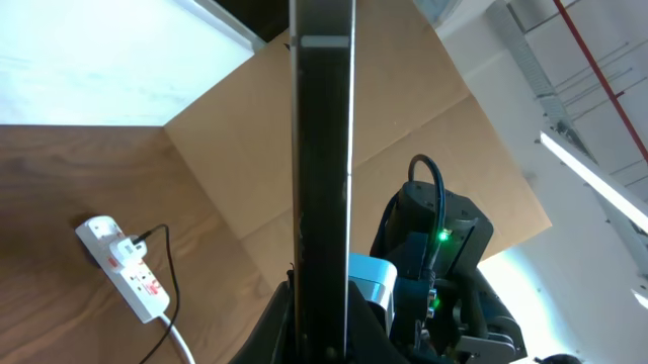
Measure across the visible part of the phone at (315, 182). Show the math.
True span ≈ 1.0 cm
Edges: (293, 182), (350, 182)
Apparent span = 350 - 293 = 57 px
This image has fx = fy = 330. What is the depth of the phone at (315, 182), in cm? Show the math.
Depth = focal length · true span / apparent span = 330 · 1.0 / 57 = 5.8 cm
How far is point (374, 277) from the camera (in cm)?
15.2
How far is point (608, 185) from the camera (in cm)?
268.8
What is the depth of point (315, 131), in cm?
5.6
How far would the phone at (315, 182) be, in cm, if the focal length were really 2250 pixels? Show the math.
Depth = focal length · true span / apparent span = 2250 · 1.0 / 57 = 39.5 cm
